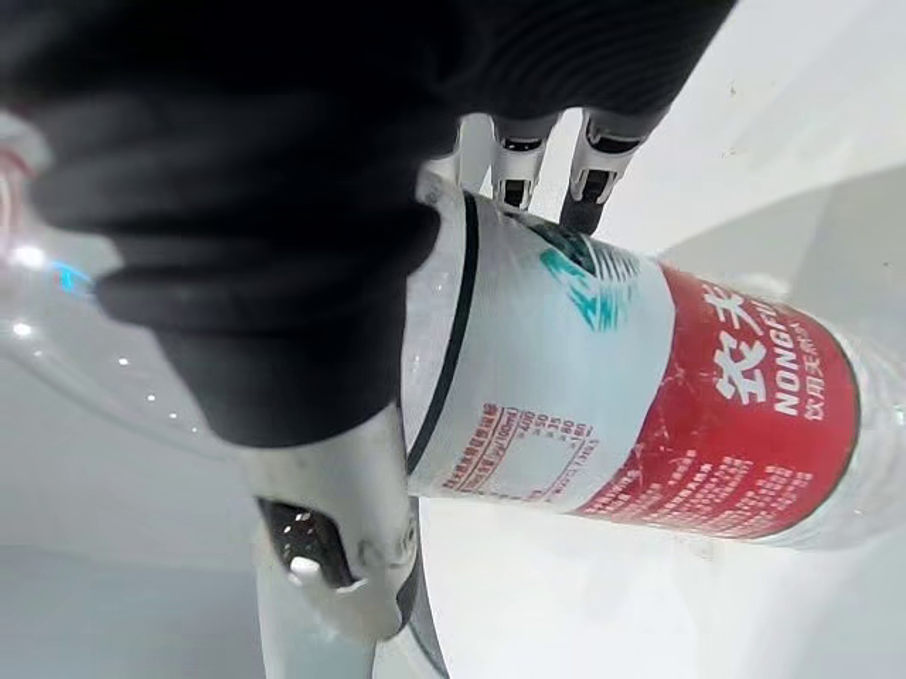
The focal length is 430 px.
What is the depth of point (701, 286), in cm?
10.5
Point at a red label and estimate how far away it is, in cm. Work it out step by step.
Location: (743, 446)
Edge pixels: (696, 529), (778, 305)
Apparent span = sqrt((778 - 696)^2 + (529 - 305)^2) = 239 px
Actual span ≈ 6.5 cm
Distance = focal length * actual span / apparent span = 430 * 6.5 / 239 = 11.7 cm
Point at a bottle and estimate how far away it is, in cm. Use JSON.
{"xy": [589, 381], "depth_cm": 9.3}
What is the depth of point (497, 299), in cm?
8.0
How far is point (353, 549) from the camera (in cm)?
7.4
